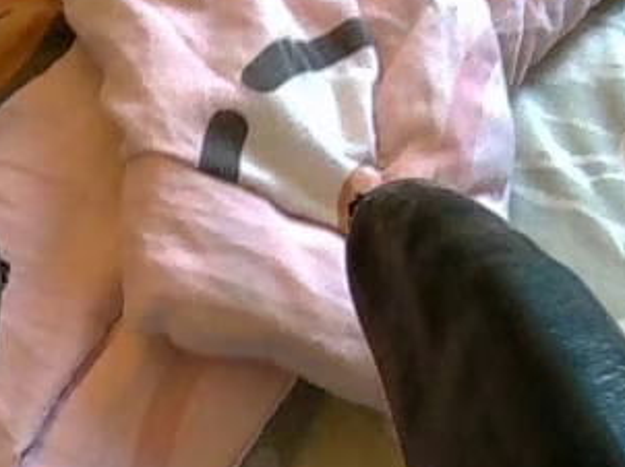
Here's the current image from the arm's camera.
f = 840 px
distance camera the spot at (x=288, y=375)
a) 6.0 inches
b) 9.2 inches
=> b) 9.2 inches
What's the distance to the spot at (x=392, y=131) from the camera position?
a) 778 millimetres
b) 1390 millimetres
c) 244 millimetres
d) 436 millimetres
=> c) 244 millimetres
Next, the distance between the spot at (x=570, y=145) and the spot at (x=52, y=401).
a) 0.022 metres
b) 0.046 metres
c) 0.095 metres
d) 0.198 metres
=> d) 0.198 metres
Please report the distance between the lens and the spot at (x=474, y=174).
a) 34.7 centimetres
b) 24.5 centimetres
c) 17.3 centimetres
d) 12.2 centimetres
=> b) 24.5 centimetres
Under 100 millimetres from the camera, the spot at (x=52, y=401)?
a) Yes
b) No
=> b) No
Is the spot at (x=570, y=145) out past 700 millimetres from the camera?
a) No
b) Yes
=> a) No
